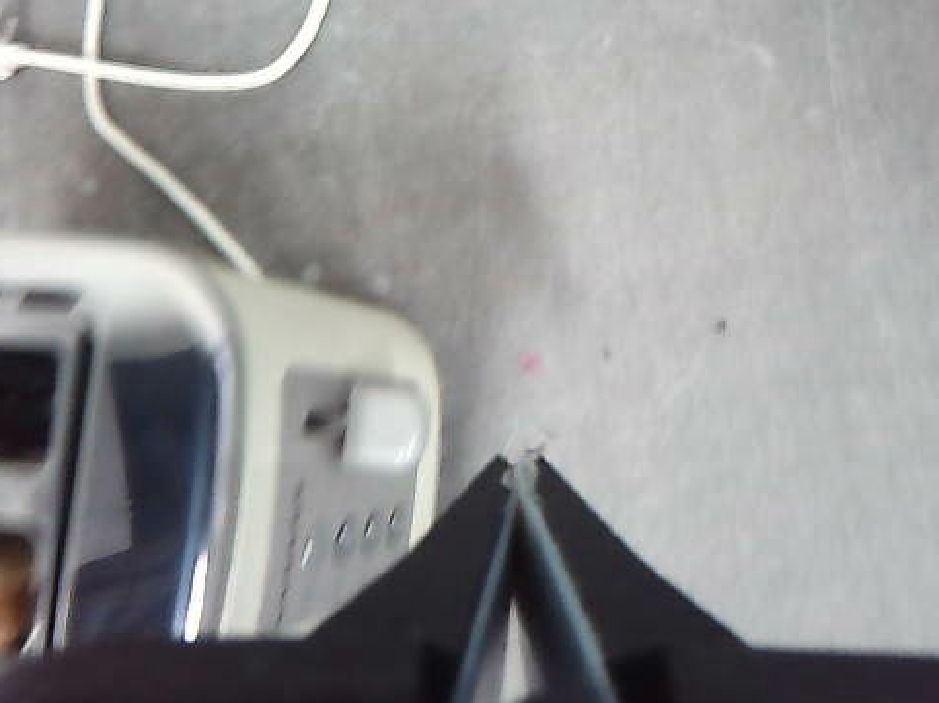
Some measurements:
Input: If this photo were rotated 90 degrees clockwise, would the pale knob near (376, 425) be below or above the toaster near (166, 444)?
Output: below
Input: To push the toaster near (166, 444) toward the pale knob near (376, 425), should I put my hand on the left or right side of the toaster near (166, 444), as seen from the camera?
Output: left
